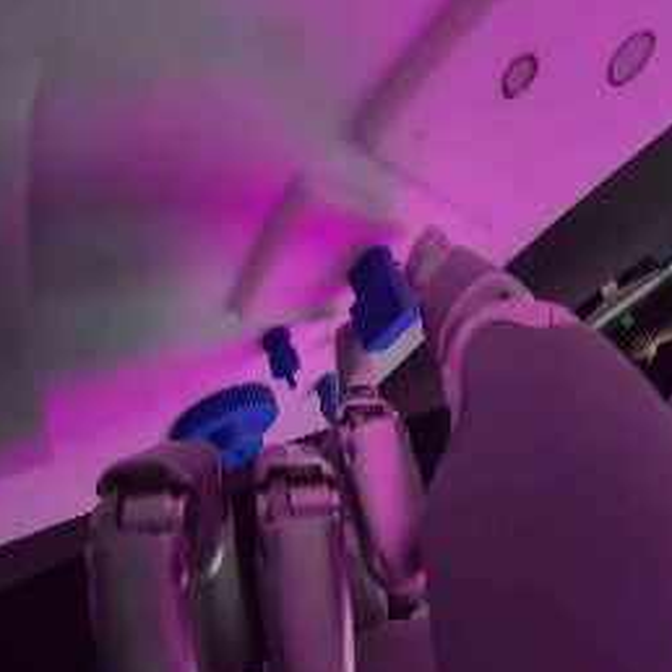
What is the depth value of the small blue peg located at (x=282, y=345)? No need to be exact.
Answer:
16 cm
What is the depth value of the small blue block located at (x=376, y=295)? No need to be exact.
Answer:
12 cm
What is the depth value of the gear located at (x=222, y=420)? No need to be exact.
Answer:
18 cm
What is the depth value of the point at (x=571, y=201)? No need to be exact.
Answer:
17 cm
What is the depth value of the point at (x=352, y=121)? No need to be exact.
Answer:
9 cm
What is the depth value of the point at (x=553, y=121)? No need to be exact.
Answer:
10 cm
